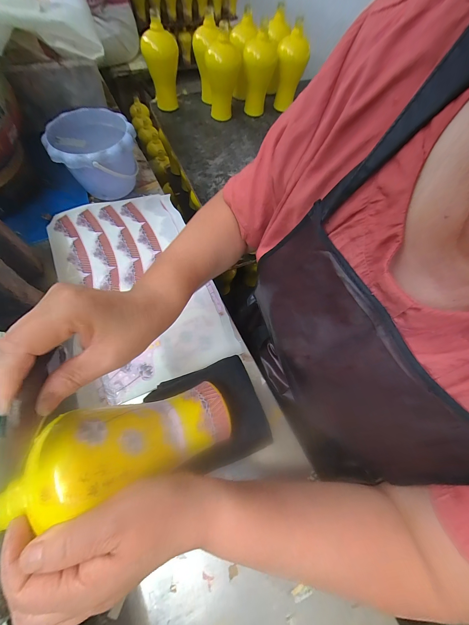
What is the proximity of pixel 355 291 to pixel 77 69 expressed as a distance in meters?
0.742

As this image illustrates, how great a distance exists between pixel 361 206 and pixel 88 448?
0.942 feet

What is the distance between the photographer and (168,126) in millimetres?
780

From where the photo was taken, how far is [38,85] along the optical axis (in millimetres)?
506

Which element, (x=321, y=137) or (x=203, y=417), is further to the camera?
(x=203, y=417)

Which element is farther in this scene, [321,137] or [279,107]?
[279,107]

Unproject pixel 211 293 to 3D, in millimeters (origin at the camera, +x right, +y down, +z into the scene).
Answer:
(-42, -34, 438)

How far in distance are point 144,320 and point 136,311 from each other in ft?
0.035

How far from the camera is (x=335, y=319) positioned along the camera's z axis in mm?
226

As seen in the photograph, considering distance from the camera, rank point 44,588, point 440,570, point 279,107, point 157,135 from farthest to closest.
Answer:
point 157,135 > point 279,107 > point 440,570 > point 44,588

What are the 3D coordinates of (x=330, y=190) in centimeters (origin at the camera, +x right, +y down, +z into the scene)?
(8.6, -10.9, 21.6)

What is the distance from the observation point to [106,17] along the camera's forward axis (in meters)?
1.646

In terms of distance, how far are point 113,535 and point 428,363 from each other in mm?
246

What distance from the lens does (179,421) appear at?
23.5cm

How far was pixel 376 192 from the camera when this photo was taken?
186 mm

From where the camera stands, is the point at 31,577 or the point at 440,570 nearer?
the point at 31,577

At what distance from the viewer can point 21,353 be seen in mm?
148

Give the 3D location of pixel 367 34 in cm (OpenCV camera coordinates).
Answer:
(9.4, -19.7, 17.0)

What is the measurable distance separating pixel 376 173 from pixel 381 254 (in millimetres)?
61

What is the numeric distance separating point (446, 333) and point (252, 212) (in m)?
0.224

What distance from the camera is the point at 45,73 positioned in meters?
0.494

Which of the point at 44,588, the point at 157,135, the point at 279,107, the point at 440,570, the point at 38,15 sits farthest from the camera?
the point at 157,135

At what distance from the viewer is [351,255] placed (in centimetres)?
21.1
